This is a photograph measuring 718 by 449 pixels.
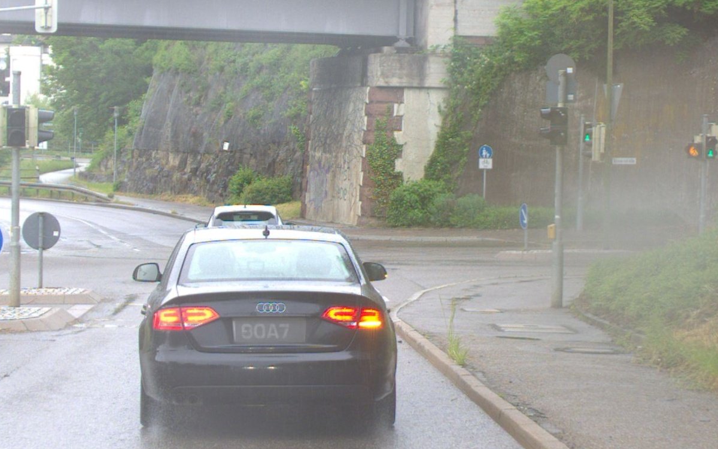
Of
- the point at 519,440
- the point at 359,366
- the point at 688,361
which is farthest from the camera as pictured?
the point at 688,361

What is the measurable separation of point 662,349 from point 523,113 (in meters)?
42.0

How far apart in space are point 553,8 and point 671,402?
4663 cm

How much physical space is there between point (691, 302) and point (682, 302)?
0.12m

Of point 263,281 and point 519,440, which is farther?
point 519,440

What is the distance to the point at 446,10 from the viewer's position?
6451cm

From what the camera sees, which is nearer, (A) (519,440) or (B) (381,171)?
(A) (519,440)

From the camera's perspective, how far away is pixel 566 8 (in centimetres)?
6279

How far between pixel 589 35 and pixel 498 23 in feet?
11.0

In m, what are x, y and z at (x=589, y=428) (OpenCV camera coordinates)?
(1.57, 1.38, 14.04)

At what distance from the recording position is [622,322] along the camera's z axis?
82.5 feet

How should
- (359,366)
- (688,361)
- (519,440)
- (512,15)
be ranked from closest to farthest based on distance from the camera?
(359,366)
(519,440)
(688,361)
(512,15)

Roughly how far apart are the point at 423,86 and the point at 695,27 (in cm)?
870

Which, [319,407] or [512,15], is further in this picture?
[512,15]

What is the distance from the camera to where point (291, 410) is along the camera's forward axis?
12926mm

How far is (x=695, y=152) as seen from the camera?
6052cm

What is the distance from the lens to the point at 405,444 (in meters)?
13.3

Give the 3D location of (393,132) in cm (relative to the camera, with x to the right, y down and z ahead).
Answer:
(107, -286, 6418)

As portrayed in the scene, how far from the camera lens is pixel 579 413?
1478 centimetres

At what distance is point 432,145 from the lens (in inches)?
2536

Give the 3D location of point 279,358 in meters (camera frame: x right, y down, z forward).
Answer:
(-0.50, 0.84, 12.98)

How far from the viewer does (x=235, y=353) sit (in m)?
12.9

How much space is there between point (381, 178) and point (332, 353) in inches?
2046
